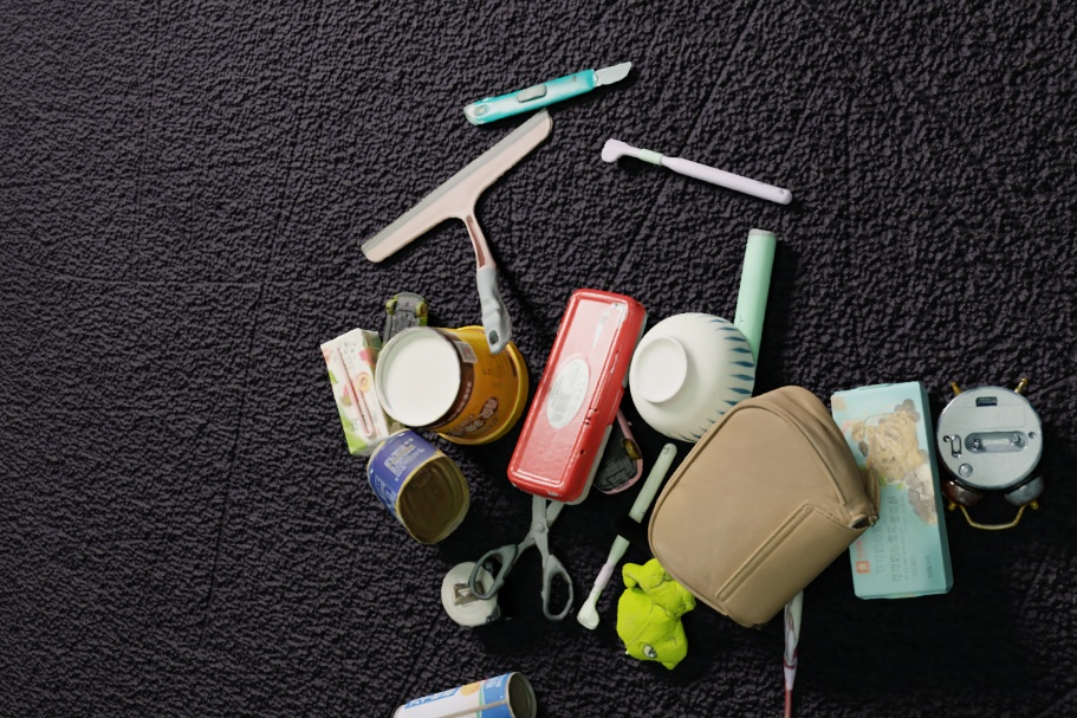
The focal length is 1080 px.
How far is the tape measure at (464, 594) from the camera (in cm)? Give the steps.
Opposite edges: (470, 561), (470, 628)
Real size across the view ≈ 6.5 cm
Size in the image = 628 - 561 = 67 px
Depth = focal length * real size / size in the image = 1080 * 6.5 / 67 = 104.8 cm
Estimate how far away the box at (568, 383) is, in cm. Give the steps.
Opposite edges: (614, 292), (542, 498)
Real size across the view ≈ 20.2 cm
Size in the image = sqrt((614 - 542)^2 + (498 - 292)^2) = 218 px
Depth = focal length * real size / size in the image = 1080 * 20.2 / 218 = 100.1 cm
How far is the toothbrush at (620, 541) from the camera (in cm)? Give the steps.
Opposite edges: (674, 445), (584, 627)
Real size across the view ≈ 19.0 cm
Size in the image = sqrt((674 - 584)^2 + (627 - 445)^2) = 203 px
Depth = focal length * real size / size in the image = 1080 * 19.0 / 203 = 101.1 cm
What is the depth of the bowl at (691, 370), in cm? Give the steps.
Opposite edges: (693, 312), (693, 443)
Real size across the view ≈ 11.5 cm
Size in the image = 443 - 312 = 131 px
Depth = focal length * real size / size in the image = 1080 * 11.5 / 131 = 94.8 cm
